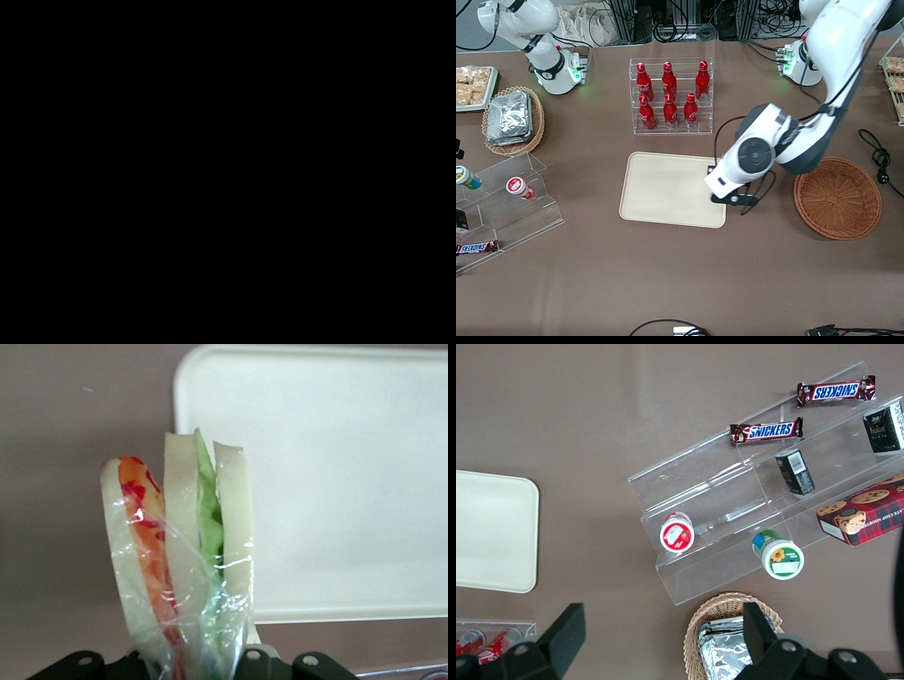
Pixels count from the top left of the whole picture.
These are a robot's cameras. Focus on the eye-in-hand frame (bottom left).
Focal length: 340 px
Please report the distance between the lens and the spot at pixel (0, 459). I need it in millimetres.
I'd estimate 294 mm.
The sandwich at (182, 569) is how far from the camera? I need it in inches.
I'd say 4.3 in.
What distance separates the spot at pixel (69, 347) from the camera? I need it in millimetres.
That's 265 mm.
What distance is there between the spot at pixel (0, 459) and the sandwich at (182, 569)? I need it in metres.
approx 0.265 m
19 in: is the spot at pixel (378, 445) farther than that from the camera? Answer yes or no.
no
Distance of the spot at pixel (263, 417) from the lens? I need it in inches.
11.4 in.
